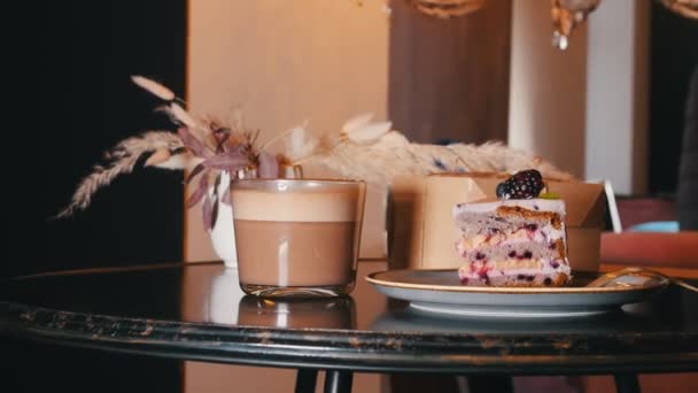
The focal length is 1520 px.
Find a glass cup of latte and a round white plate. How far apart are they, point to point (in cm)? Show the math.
Glass cup of latte: pixel (297, 236), depth ≈ 107.2 cm
Round white plate: pixel (506, 299), depth ≈ 94.6 cm
Offset in the image plane ≈ 13.9 cm
Depth offset = 107.2 - 94.6 = 12.6 cm
Total distance = √(offset in the image plane² + depth offset²) = √(13.9² + 12.6²) = 18.8 cm
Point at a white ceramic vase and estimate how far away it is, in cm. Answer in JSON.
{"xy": [224, 228], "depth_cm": 141.7}
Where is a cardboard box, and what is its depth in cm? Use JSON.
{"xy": [440, 231], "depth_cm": 126.8}
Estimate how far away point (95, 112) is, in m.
1.705
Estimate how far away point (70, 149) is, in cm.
166.1
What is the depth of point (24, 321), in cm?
97.5
